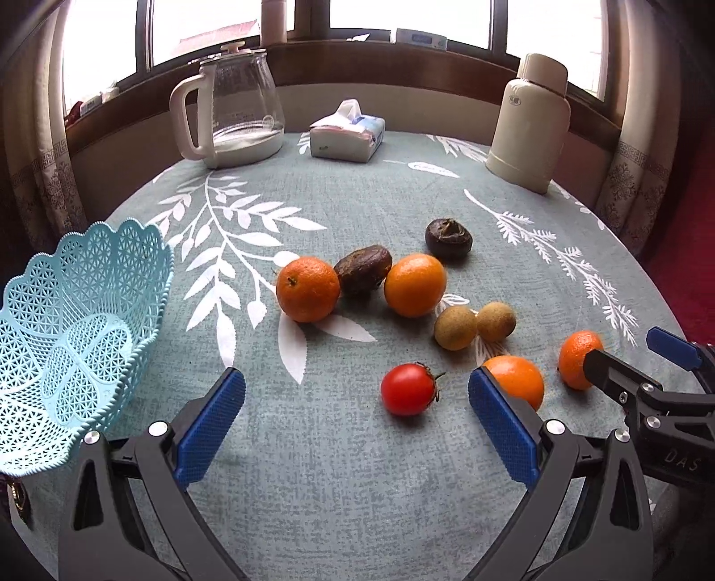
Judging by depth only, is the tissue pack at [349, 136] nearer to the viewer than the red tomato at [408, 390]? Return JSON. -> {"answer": false}
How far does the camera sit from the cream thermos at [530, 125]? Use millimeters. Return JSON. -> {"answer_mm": 305}
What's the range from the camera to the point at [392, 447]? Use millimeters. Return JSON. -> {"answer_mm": 118}
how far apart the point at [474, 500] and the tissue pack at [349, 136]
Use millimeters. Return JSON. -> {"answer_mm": 414}
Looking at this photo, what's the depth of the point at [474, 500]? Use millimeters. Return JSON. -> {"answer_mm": 95}
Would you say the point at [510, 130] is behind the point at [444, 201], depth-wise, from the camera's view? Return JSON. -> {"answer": true}
